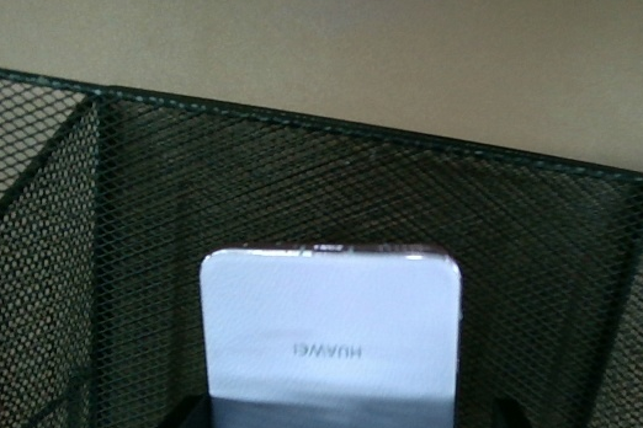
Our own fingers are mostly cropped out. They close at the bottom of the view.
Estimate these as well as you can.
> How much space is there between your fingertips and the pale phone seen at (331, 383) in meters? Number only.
0.037
